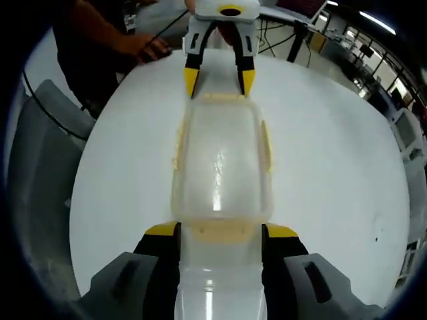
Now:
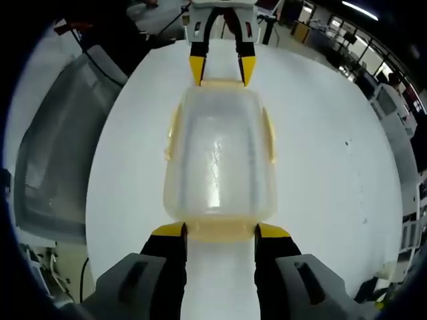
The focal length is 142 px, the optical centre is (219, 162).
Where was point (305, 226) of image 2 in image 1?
out of view
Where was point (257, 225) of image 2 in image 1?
on the gripper
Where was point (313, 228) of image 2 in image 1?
out of view
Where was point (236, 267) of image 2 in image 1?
out of view
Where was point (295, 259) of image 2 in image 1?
on the gripper
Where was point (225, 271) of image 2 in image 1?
out of view
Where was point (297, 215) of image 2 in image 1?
out of view
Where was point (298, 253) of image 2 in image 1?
on the gripper
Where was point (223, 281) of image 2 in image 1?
out of view
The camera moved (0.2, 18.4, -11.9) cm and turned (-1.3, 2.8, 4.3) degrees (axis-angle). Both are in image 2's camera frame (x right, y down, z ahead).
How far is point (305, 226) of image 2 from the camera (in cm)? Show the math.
Match in image 1: out of view, so can't triangulate
Depth ≈ 18.0 cm
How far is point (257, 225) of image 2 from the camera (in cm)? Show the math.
Match in image 1: it moves with the camera, so can't triangulate
Depth ≈ 10.3 cm
